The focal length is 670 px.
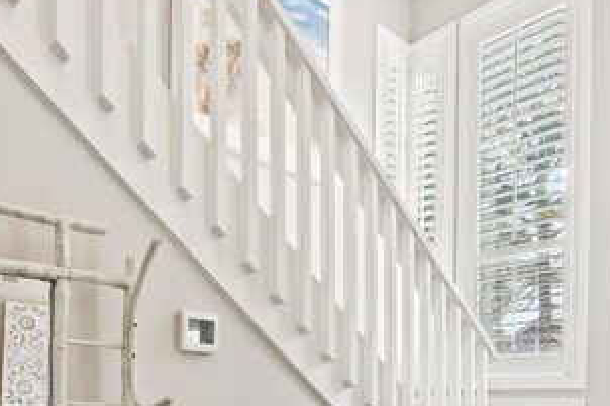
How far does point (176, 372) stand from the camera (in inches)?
70.8

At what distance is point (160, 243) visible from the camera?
1765 millimetres

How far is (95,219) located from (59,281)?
0.23 m

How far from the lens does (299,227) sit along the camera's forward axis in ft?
7.20

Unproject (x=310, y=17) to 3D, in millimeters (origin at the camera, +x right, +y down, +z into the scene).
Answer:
(23, -1003, 3879)

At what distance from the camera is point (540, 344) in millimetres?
3600

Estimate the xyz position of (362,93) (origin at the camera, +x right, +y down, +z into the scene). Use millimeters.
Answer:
(340, -635, 4167)

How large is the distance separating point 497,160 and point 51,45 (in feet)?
9.52

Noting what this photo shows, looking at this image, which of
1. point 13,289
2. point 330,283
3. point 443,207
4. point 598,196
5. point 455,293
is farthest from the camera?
point 443,207

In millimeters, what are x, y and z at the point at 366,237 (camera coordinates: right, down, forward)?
(222, 131, 2457)

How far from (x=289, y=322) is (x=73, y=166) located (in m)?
0.83

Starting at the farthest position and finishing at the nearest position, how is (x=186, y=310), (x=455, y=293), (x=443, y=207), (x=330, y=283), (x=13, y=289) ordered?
1. (x=443, y=207)
2. (x=455, y=293)
3. (x=330, y=283)
4. (x=186, y=310)
5. (x=13, y=289)

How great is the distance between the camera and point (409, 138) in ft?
14.6

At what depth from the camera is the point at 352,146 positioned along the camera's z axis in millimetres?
2441

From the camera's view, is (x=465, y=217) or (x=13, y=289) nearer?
(x=13, y=289)

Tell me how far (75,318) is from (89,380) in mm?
162

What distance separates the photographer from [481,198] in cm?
404

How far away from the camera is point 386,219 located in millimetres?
2575

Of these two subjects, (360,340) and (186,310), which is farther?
(360,340)

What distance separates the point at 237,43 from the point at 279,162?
1.44 meters

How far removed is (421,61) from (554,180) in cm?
129

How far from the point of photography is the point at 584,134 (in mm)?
3594

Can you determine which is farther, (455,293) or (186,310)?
(455,293)
